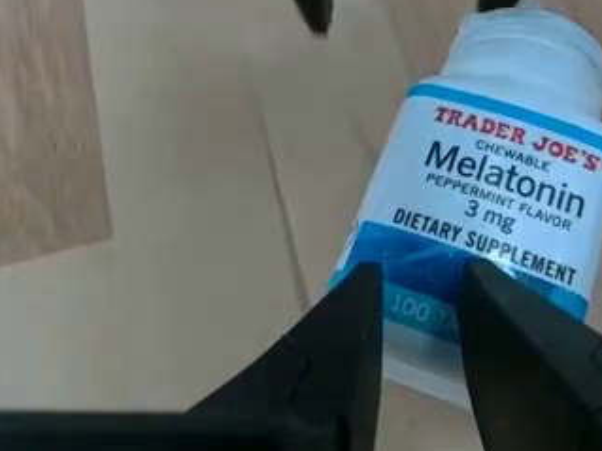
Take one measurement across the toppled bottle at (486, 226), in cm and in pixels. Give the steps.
Real span: about 8.6 cm
Endpoints: (421, 390), (569, 21)
Span in pixels = sqrt((569 - 421)^2 + (390 - 21)^2) = 398 px
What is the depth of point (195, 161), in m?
0.164
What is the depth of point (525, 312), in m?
0.083
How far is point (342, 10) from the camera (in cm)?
18.5
